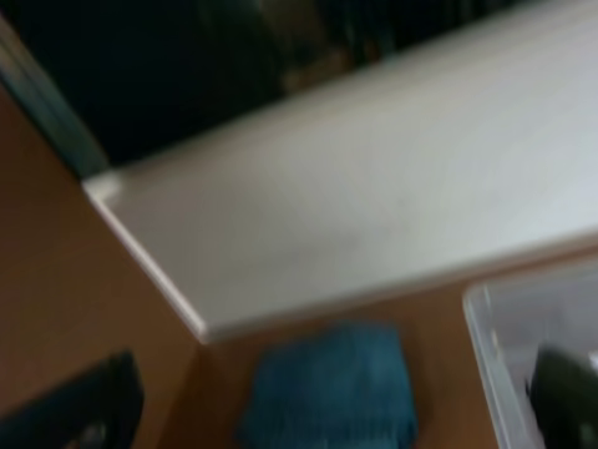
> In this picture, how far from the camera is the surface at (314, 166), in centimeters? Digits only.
67.6
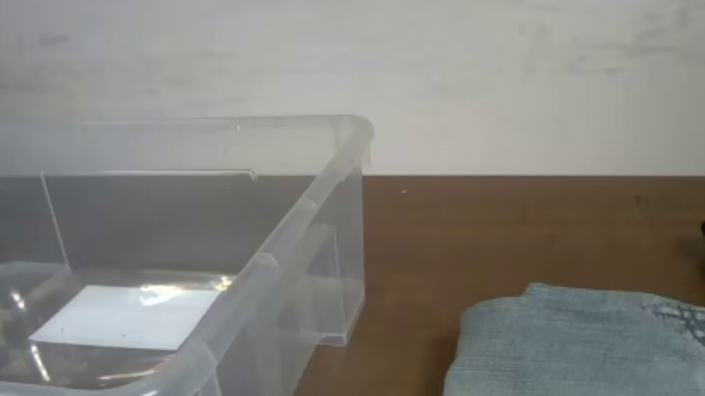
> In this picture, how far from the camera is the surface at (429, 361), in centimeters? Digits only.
36.0
